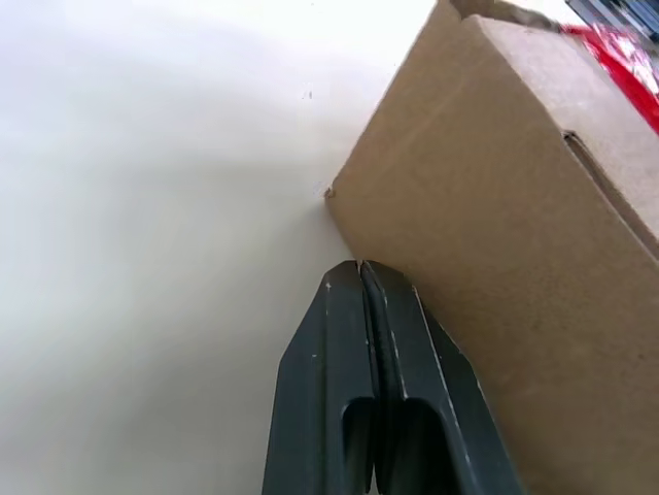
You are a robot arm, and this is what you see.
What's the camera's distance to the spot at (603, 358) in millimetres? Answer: It's about 65 mm away.
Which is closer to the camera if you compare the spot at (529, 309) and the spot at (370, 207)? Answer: Pretty sure it's the spot at (529, 309).
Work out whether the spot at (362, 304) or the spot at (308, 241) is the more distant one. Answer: I think the spot at (308, 241).
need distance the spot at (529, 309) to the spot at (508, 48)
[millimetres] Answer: Straight line: 45 mm.
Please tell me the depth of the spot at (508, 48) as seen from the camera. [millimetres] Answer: Roughly 67 mm.
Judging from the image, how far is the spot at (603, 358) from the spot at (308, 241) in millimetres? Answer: Best guess: 70 mm.
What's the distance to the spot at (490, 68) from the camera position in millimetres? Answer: 66 mm, roughly.
